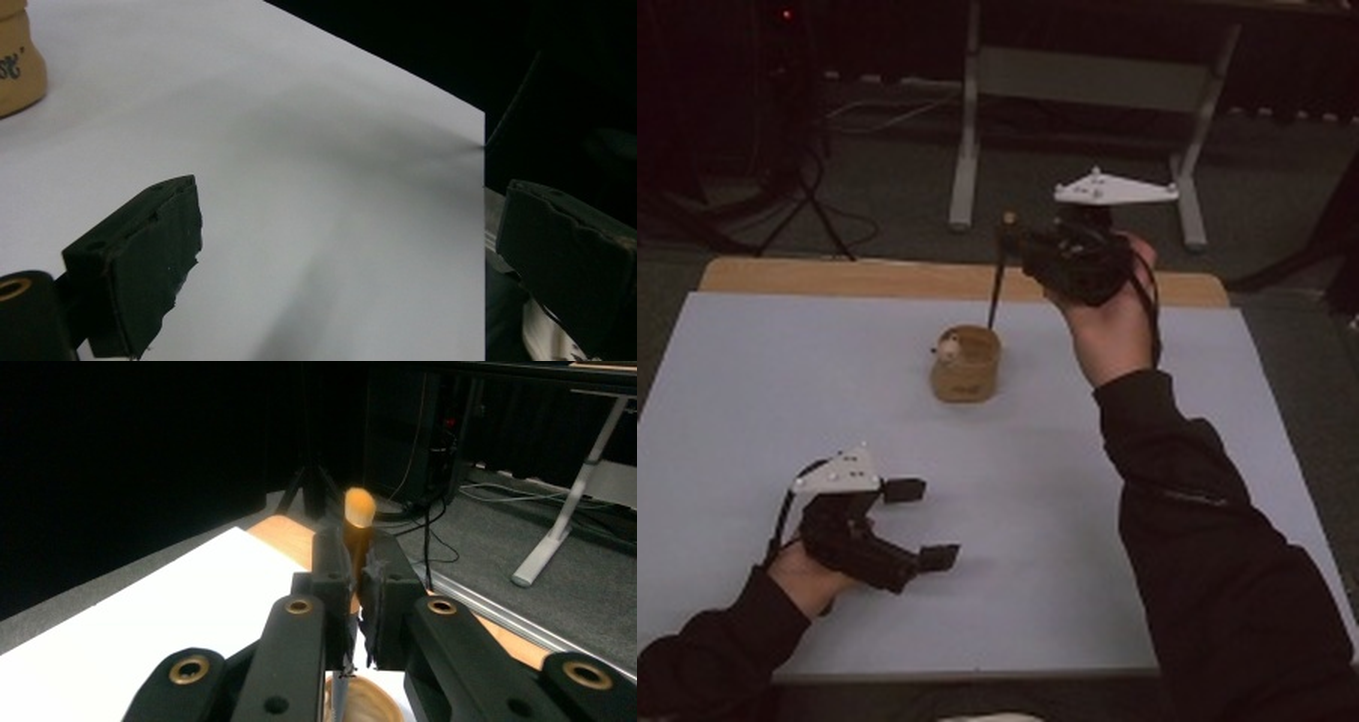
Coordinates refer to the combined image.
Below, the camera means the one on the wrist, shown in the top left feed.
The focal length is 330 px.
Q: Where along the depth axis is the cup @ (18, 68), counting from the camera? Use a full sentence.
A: Seen from the camera, the cup @ (18, 68) lies at a depth of 19.2 cm.
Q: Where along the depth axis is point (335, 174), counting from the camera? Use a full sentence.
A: Seen from the camera, point (335, 174) lies at a depth of 26.5 cm.
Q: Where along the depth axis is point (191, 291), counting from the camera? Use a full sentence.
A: Seen from the camera, point (191, 291) lies at a depth of 16.1 cm.
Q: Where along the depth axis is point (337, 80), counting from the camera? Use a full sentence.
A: Seen from the camera, point (337, 80) lies at a depth of 39.5 cm.
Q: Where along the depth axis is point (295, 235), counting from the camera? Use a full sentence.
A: Seen from the camera, point (295, 235) lies at a depth of 20.7 cm.
